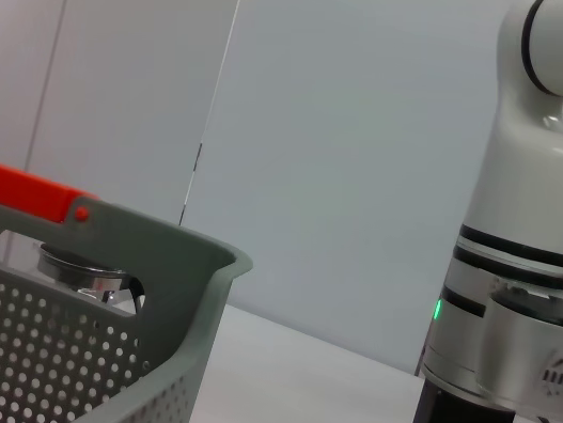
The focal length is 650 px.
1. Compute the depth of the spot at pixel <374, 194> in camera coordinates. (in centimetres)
85.9 centimetres
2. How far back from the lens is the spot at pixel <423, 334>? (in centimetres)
84.3 centimetres
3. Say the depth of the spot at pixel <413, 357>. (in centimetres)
84.7 centimetres
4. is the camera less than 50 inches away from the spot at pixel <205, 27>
Yes
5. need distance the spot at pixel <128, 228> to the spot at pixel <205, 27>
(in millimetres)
575 millimetres
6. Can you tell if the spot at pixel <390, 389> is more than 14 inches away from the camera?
Yes
